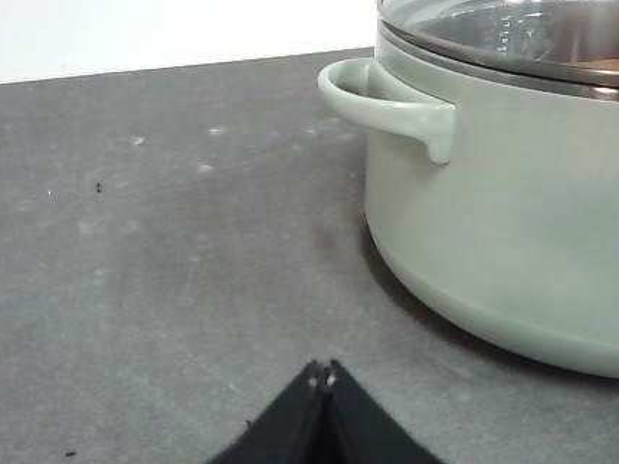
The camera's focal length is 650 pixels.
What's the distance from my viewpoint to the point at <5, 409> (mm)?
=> about 291 mm
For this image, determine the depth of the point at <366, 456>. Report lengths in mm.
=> about 90 mm
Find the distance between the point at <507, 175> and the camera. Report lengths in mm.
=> about 244 mm
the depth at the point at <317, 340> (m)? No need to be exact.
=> about 0.32 m
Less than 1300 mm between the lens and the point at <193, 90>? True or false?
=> true
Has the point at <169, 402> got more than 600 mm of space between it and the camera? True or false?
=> false
